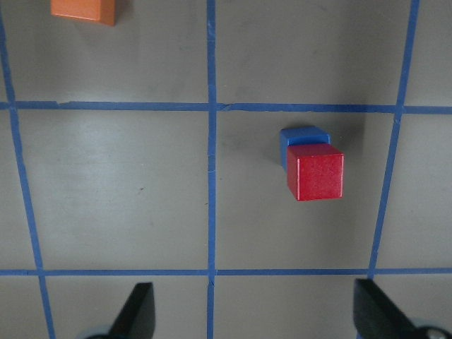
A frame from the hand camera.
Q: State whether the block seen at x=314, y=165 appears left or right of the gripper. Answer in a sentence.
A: The lateral correction needed for the block seen at x=314, y=165 is to the right.
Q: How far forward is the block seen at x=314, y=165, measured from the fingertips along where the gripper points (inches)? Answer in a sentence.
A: The gripper's remaining advance to be level with the block seen at x=314, y=165 is 7.3 inches.
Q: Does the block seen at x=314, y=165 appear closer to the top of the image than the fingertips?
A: Yes.
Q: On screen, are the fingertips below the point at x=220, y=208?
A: Yes.
